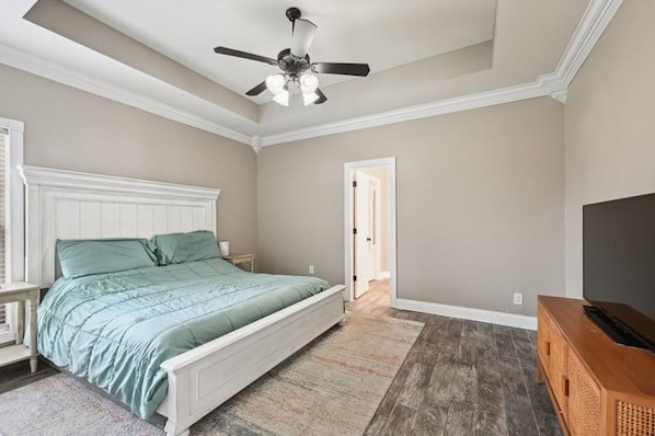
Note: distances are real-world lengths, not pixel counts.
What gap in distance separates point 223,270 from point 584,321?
3289mm

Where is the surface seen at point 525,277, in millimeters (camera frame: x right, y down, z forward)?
(2197, 665, 3323)

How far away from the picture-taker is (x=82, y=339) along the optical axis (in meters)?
1.97

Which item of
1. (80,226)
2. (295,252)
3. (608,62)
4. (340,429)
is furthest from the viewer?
(295,252)

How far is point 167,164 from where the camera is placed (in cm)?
380

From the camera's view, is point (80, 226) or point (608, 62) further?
point (80, 226)

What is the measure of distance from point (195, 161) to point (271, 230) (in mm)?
1644

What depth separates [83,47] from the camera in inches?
97.1

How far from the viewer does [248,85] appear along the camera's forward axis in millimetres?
3840

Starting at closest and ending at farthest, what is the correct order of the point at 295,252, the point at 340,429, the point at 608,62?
the point at 340,429 < the point at 608,62 < the point at 295,252

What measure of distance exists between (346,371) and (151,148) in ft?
11.1

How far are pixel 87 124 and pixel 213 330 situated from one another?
2700mm

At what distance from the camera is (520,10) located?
2.13 m

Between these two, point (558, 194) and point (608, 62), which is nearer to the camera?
point (608, 62)

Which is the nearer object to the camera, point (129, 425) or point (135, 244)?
point (129, 425)

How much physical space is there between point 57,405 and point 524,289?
424 cm

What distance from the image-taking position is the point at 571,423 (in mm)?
1384

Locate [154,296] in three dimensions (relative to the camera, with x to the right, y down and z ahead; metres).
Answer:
(-1.41, 0.64, 2.38)

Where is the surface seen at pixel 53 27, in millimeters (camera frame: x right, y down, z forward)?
(-2158, -1492, 2265)

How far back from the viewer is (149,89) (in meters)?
3.27

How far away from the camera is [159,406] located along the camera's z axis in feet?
5.34

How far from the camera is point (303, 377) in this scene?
2.28m

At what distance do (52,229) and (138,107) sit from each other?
5.38 feet
